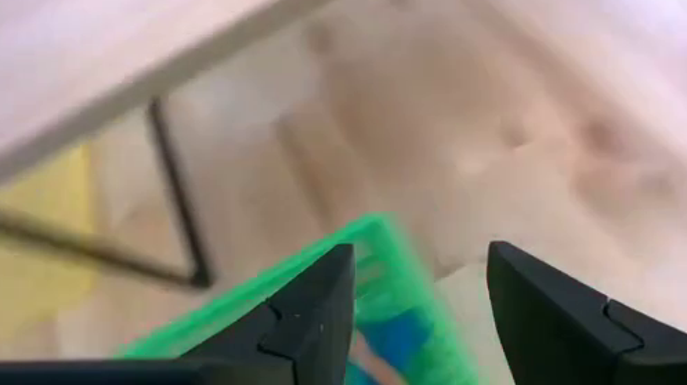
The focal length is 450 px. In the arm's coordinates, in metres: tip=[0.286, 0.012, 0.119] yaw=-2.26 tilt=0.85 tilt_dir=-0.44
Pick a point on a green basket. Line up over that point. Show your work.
Green basket: at (188, 331)
Where the gripper would land: (481, 344)
Error right in the image ≈ -0.126 m
Error up in the image ≈ 0.002 m
Image right, in the arm's axes = (cos(yaw), sin(yaw)) = (cos(-2.26), sin(-2.26)) = (-0.636, -0.772)
Image up, in the arm's axes = (-sin(yaw), cos(yaw)) = (0.772, -0.636)
Move = error right × image right + error up × image up = -0.126 × (-0.636, -0.772) + 0.002 × (0.772, -0.636) = (0.082, 0.096) m
Goal = tip + move = (0.286, 0.012) + (0.082, 0.096) = (0.368, 0.108) m
Distance to move = √(0.082² + 0.096²) = 0.126 m
Lined up to begin with (within 0.02 m)? 0.126 ≥ 0.02, so no
